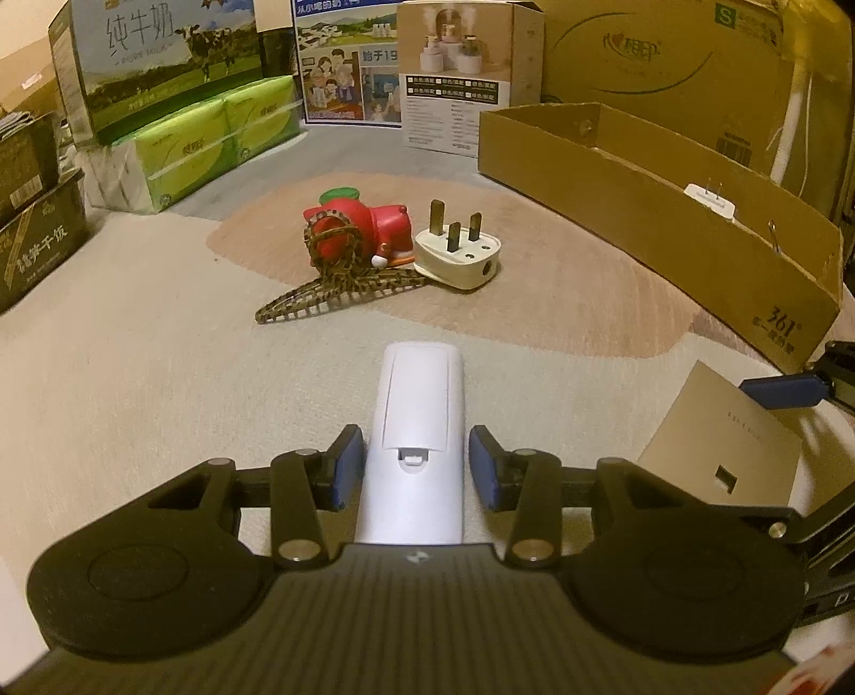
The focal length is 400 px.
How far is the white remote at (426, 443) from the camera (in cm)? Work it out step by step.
Actual size: about 3.5 cm
Edge pixels: (369, 442), (463, 444)
Apparent size = sqrt((463 - 369)^2 + (444 - 442)^2) = 94 px
Depth = focal length * actual size / apparent size = 400 * 3.5 / 94 = 14.9 cm
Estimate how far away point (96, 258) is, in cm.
30.6
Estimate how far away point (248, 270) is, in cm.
26.6
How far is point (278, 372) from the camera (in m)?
0.198
